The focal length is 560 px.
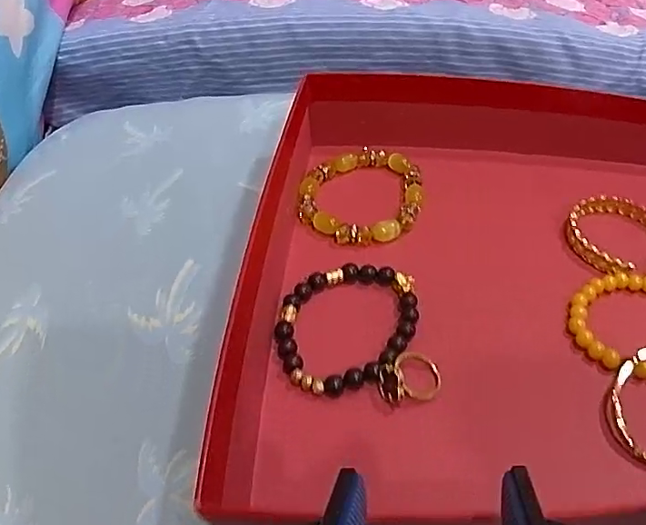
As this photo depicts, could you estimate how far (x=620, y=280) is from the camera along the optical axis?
9.22 inches

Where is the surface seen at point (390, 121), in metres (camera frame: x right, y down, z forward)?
(0.036, -0.082, 0.313)

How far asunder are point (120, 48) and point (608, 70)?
39.1 centimetres

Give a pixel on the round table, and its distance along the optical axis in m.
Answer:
(50, 382), 0.225 m

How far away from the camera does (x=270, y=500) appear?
0.589 ft

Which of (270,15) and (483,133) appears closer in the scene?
(483,133)

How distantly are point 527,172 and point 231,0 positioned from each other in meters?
0.295

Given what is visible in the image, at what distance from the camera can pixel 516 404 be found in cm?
19.9

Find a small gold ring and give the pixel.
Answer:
[415,381]

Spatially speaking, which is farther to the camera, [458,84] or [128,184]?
[128,184]

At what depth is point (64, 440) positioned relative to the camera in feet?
0.670

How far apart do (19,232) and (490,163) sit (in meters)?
0.282

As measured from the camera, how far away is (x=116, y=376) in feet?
0.740

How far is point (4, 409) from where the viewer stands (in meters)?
0.217

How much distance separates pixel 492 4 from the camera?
0.427 metres

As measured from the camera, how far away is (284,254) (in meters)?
0.256

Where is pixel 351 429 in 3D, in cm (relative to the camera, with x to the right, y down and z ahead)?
(0.9, 6.1, 19.8)

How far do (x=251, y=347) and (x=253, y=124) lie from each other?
20.4 cm

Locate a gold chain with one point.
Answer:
(620, 232)

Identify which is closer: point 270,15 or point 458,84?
point 458,84
